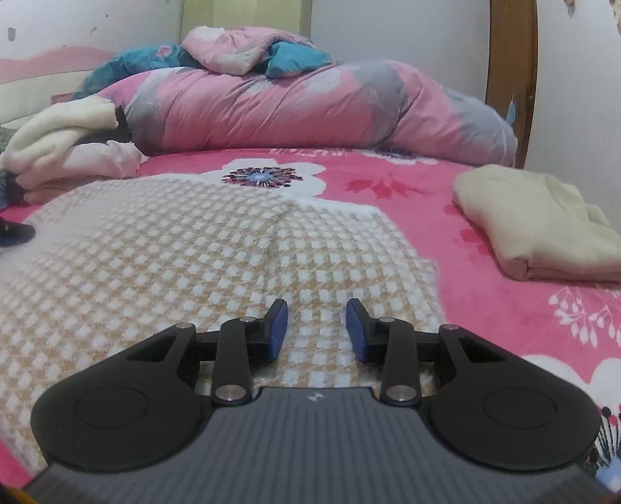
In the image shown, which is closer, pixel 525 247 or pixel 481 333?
pixel 481 333

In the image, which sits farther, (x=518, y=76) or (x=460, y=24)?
(x=460, y=24)

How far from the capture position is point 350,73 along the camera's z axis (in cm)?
65.7

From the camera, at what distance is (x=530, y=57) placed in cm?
124.3

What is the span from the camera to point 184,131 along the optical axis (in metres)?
0.625

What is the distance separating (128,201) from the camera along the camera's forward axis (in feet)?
0.719

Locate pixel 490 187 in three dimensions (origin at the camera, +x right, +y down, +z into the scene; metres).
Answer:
(0.256, -0.074, 0.359)

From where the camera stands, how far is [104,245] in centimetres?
15.7

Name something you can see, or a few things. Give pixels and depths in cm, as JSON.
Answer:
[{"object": "rolled pink quilt", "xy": [310, 113], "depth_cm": 64.6}, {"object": "folded cream garment", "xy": [543, 229], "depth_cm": 25.8}]

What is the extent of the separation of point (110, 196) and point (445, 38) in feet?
9.253

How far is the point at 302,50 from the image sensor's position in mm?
665

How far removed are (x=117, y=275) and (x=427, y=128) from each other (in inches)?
31.02

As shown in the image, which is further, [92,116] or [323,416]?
[92,116]

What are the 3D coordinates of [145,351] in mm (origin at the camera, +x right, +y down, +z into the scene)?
(-50, 33, 71)

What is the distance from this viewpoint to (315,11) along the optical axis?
2.023m

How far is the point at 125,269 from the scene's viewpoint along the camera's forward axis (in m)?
0.137

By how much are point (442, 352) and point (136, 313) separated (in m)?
0.132

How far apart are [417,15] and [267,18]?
4.359 ft
